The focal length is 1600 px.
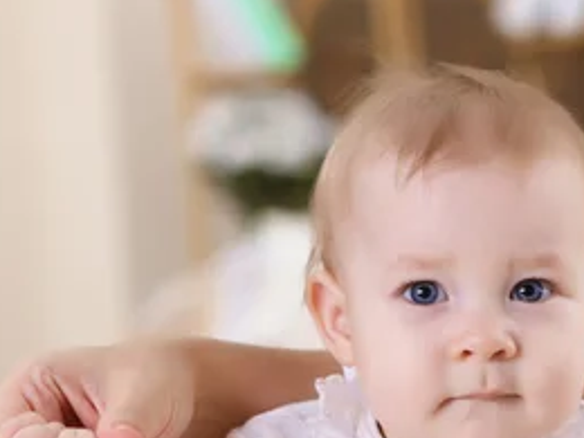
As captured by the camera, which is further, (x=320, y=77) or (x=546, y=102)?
(x=320, y=77)

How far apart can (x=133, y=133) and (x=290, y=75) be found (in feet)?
1.20

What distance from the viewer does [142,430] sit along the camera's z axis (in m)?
0.92

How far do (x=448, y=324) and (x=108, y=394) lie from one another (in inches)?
8.0

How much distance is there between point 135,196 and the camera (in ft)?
11.6

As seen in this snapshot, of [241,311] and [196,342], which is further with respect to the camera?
[241,311]

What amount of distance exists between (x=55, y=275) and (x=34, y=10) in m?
0.57

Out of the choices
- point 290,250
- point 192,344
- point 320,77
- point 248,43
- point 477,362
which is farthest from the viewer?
point 320,77

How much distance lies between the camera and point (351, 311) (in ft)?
3.10

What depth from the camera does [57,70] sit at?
3514mm

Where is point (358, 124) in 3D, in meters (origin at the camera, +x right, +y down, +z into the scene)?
(0.04, -0.06, 0.96)

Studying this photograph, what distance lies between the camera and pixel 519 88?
0.96 metres

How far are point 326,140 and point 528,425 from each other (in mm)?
2519

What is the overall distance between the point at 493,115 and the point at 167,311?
1780 mm

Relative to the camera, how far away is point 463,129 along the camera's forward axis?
3.01 ft

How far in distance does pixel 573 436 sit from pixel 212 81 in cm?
247

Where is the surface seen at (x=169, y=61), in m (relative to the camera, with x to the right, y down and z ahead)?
(-0.27, -0.35, 3.60)

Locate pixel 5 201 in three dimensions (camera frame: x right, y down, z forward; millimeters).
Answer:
(-606, -36, 3477)

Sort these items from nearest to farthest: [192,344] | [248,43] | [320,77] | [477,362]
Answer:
[477,362] < [192,344] < [248,43] < [320,77]

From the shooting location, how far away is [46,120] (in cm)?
352

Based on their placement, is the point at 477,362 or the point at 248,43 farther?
the point at 248,43

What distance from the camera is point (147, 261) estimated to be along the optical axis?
356cm

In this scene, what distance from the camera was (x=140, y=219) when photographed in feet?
11.7
